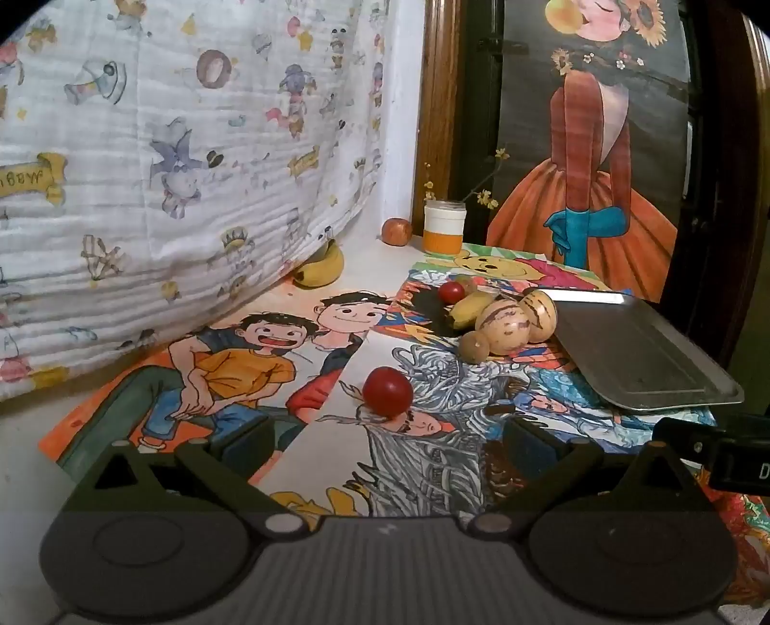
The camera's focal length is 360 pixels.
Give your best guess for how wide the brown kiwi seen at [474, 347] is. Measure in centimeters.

My estimate is 2.7 centimeters.

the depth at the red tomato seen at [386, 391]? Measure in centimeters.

The red tomato seen at [386, 391] sits about 21.8 centimeters away.

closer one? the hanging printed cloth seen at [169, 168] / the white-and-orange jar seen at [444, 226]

The hanging printed cloth, it seems.

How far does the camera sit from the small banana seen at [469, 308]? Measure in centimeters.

Close to 35.7 centimeters.

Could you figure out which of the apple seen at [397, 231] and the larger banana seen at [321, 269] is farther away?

I'd go with the apple.

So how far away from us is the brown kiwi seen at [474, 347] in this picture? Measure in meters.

The depth is 0.292 meters.

